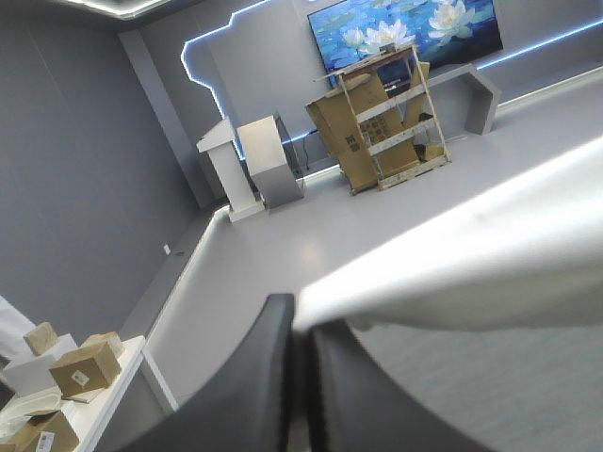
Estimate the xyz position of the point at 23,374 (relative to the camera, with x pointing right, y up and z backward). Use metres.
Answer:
(-1.083, -0.679, -1.858)

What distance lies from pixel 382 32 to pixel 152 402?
3759 millimetres

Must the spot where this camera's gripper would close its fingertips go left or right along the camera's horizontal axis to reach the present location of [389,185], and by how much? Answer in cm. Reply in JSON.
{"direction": "right", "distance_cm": 82.4}

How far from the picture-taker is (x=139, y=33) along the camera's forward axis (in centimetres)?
520.8

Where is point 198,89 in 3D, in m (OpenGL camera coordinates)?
(-1.129, 1.288, -5.314)

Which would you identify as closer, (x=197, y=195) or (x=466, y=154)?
(x=466, y=154)

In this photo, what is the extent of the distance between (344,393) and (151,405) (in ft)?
7.713

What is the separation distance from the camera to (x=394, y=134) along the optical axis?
4097mm

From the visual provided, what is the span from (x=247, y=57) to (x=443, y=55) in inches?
78.64

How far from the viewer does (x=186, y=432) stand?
0.062m

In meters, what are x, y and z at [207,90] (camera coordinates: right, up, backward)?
(-1.018, 1.273, -5.295)

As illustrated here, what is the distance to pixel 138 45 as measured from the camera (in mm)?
5208

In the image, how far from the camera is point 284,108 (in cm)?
505.1

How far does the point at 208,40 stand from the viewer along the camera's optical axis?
506.8 centimetres

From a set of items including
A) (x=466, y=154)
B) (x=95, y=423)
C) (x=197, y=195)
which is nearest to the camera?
(x=95, y=423)

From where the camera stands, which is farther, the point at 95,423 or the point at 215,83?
the point at 215,83

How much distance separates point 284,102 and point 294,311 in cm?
504.8

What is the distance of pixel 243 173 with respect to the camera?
5031 millimetres

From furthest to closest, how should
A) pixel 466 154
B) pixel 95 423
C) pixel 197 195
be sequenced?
pixel 197 195 > pixel 466 154 > pixel 95 423

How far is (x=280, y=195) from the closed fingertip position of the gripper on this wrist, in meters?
4.694

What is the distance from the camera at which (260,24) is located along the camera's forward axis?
190.97 inches

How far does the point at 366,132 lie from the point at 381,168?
356mm

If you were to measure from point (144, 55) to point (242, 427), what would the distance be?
5.701 m

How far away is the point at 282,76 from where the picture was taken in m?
4.952

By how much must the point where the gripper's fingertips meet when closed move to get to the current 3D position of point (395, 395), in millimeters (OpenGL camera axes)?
(14, 2, 47)

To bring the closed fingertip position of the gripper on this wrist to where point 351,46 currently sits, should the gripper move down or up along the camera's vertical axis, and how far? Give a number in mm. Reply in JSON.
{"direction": "up", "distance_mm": 1563}
